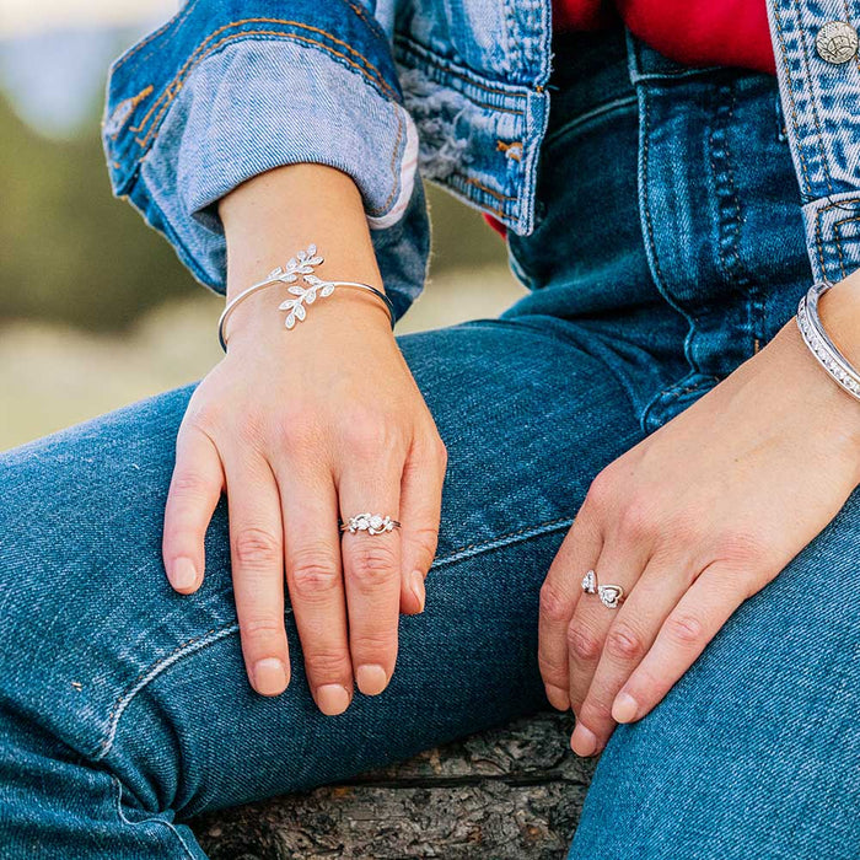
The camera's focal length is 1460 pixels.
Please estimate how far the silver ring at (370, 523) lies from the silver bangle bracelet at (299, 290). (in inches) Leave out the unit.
3.8
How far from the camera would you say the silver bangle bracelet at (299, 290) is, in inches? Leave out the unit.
21.0
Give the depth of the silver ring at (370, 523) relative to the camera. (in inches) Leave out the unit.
19.4
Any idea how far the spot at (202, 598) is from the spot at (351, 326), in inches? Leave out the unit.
4.5
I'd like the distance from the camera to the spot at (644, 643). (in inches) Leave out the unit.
19.3
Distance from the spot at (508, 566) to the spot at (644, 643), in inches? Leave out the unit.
2.8
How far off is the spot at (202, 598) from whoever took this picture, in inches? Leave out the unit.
19.4
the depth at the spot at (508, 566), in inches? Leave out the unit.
21.4
